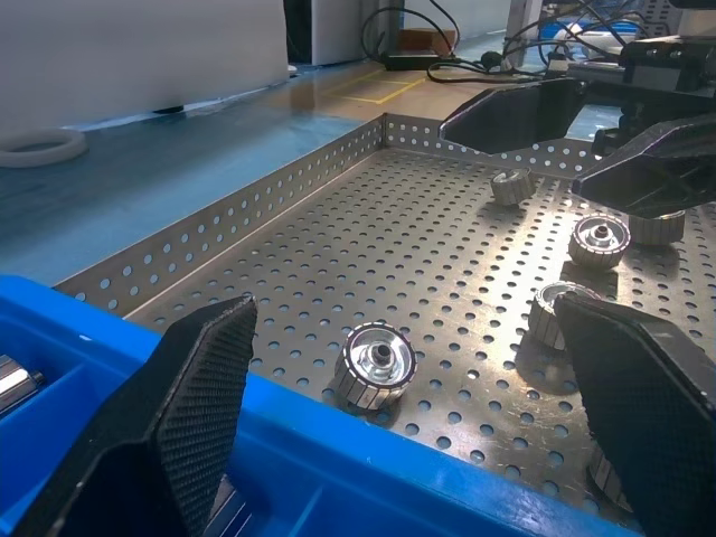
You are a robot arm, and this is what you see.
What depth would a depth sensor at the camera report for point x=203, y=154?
About 50.1 cm
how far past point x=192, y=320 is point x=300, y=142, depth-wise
About 45.7 cm
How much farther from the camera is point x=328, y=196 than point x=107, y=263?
About 15.8 cm
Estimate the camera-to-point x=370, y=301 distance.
About 27.8 cm
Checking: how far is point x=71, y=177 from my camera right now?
About 44.4 cm
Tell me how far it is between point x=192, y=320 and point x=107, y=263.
About 20.3 cm
